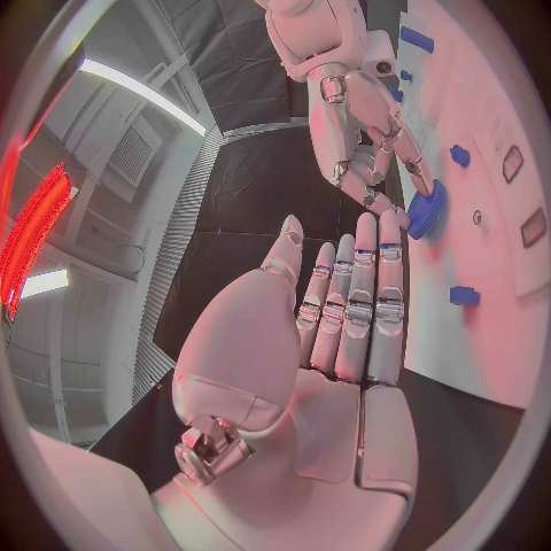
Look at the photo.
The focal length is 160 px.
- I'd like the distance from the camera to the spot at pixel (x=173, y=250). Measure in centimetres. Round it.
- 111 centimetres
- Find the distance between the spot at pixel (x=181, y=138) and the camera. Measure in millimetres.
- 1477 millimetres
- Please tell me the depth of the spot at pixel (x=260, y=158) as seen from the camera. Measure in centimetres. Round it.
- 98 centimetres
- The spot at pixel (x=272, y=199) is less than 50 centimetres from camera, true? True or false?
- False
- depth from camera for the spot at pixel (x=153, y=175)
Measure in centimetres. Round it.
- 137 centimetres
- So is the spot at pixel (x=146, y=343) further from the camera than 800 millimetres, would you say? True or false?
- True
